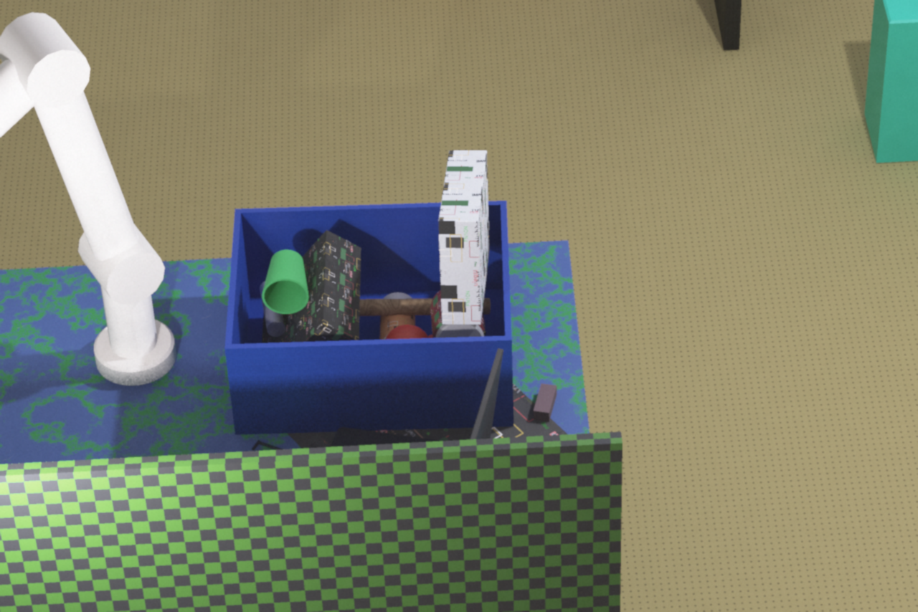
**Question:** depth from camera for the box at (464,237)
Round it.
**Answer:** About 385 cm

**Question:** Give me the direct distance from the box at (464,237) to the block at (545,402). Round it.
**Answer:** About 30 cm

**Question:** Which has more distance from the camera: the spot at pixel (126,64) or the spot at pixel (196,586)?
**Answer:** The spot at pixel (126,64)

